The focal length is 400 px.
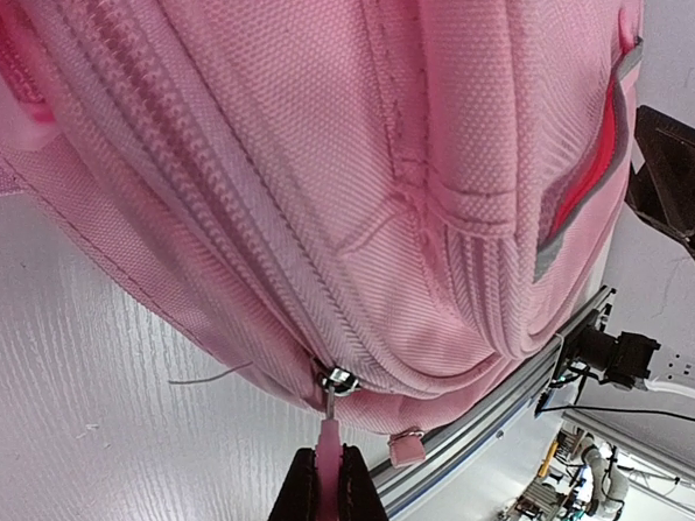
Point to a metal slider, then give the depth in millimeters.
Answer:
(338, 380), 105 millimeters

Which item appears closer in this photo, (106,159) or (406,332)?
(106,159)

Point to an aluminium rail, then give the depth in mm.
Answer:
[493,417], 410 mm

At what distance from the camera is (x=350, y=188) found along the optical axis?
2.96 inches

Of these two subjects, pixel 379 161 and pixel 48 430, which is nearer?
pixel 379 161

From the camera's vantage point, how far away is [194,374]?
0.16 m

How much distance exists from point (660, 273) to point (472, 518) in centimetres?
57.7

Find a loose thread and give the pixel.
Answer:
(208, 377)

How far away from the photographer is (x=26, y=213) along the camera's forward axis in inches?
3.83

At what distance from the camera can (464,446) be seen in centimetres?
37.9

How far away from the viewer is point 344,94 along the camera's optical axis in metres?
0.06

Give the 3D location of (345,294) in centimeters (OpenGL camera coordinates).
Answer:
(0.0, -0.7, -8.7)

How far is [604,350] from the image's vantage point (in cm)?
54.5

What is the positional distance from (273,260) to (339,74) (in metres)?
0.04

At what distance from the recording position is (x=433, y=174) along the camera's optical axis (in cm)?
7.5

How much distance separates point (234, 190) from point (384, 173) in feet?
0.10

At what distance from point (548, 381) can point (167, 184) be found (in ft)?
2.06

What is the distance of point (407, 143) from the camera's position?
75mm

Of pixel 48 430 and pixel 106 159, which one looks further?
pixel 48 430

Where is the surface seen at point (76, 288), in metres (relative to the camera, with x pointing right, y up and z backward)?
(-0.094, -0.010, -0.115)
